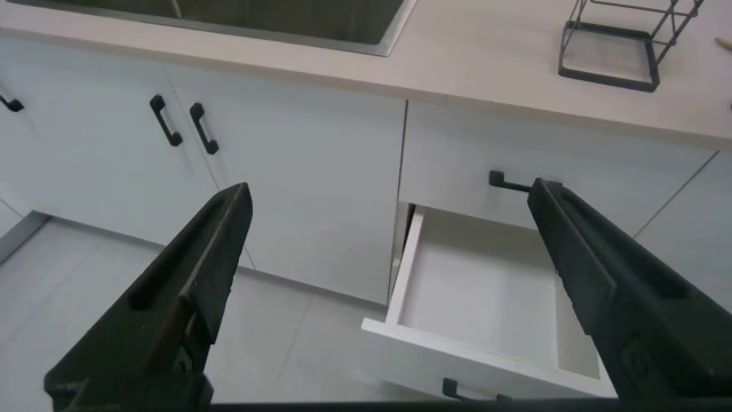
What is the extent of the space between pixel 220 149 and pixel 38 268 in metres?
0.978

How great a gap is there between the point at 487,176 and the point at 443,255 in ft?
0.903

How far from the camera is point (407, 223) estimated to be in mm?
752

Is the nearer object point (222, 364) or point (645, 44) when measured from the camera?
point (645, 44)

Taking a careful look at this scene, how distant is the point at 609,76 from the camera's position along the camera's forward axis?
486 mm

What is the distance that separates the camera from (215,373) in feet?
3.293

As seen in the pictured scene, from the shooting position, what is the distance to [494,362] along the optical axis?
1.643 ft

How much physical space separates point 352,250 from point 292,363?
0.415m

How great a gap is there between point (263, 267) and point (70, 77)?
59.7 centimetres

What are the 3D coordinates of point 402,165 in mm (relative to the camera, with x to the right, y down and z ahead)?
(64, -71, 608)

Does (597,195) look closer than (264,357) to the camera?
Yes

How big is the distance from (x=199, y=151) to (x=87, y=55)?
0.224 meters

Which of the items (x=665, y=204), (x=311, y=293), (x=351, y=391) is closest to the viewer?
(x=665, y=204)

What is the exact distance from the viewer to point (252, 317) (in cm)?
109.7

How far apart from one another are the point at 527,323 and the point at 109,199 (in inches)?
41.16

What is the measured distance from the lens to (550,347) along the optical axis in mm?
679

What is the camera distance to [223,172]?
0.747 m

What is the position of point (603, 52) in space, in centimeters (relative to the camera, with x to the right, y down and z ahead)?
(35.7, -23.2, 54.5)

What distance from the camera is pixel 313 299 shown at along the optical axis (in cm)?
112.9

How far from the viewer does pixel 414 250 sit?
655mm

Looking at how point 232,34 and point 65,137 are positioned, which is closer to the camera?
point 232,34

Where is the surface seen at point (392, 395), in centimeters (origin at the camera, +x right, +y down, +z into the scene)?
(7.9, 48.4, 96.3)

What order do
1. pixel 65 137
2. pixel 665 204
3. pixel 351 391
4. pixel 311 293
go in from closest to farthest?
1. pixel 665 204
2. pixel 65 137
3. pixel 351 391
4. pixel 311 293
